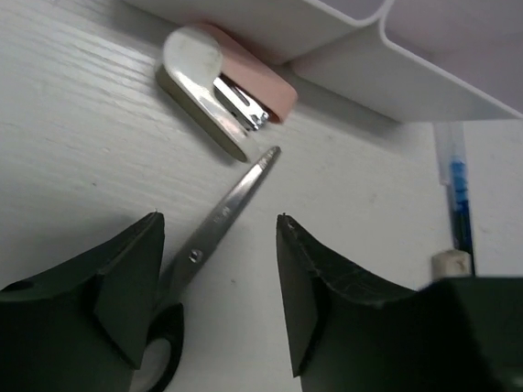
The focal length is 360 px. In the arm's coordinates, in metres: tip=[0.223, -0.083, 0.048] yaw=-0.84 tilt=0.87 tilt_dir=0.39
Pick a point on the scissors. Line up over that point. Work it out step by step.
Scissors: pixel (161, 357)
Where the gripper would land: (195, 209)
Gap right in the image ≈ -0.018 m
Gap up in the image ≈ -0.077 m
Image right, in the arm's axes = (cos(yaw), sin(yaw)) = (cos(-0.84), sin(-0.84)) = (0.667, -0.745)
Image up, in the arm's axes = (-sin(yaw), cos(yaw)) = (0.745, 0.667)
Move = gap right * image right + gap up * image up = -0.018 * (0.667, -0.745) + (-0.077) * (0.745, 0.667) = (-0.069, -0.038) m
Target = tip + move = (0.223, -0.083) + (-0.069, -0.038) = (0.154, -0.121) m
Length of the move = sqrt((-0.069)^2 + (-0.038)^2) = 0.079 m
Lined up already (within 0.02 m)? 0.079 >= 0.02, so no
